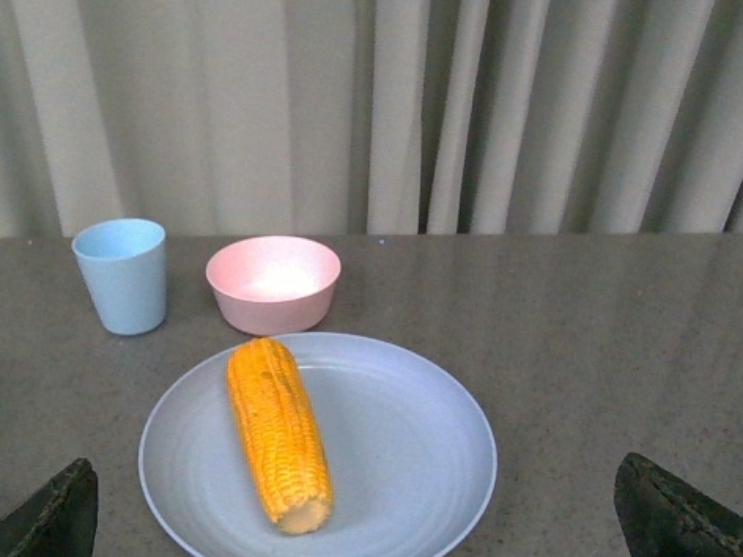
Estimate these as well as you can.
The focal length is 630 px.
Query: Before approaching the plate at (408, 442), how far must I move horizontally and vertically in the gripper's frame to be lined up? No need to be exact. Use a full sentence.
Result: Aligning the claw with the plate at (408, 442) in the gripper's own frame takes 0.06 m right and 0.20 m down.
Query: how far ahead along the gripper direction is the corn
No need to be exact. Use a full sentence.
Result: The approach depth from the fingertips to the corn is about 0.22 m.
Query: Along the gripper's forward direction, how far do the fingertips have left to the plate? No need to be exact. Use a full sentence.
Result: In the gripper's forward direction, the gap from the tips to the plate measures 0.25 m.
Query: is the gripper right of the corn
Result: yes
